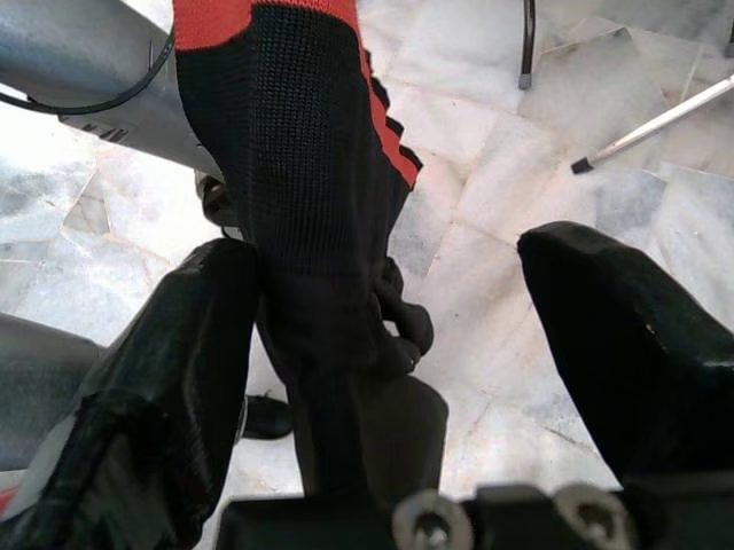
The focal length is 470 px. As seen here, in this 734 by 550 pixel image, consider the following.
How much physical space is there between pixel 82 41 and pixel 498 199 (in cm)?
74.4

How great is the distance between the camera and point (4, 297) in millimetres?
869

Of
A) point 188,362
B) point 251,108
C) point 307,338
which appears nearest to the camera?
point 188,362

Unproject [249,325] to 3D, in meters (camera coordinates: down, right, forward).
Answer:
(0.011, -0.022, 0.087)

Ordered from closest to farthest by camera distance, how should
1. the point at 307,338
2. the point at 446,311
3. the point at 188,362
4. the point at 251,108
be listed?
the point at 188,362, the point at 251,108, the point at 307,338, the point at 446,311

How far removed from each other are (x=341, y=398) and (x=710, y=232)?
99.1 centimetres

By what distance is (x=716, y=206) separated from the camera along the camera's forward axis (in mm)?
869

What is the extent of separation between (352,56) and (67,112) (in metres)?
0.28

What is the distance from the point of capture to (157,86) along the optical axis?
0.29 metres

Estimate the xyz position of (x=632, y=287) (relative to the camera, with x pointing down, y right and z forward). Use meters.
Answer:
(0.002, 0.038, 0.066)

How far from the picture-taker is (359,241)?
10.0cm

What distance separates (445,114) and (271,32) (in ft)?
3.00

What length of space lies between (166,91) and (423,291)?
23.95 inches

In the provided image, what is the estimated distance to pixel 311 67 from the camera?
8.1 centimetres

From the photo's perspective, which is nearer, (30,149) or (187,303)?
(187,303)

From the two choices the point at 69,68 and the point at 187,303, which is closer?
the point at 187,303

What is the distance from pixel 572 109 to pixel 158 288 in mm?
1020

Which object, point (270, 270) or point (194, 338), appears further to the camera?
point (270, 270)

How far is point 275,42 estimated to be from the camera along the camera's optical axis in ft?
0.26

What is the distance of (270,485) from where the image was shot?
0.76 metres

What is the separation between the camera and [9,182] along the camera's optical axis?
0.93 m

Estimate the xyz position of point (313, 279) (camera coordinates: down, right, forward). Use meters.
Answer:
(0.002, -0.011, 0.096)

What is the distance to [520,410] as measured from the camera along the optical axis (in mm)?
772
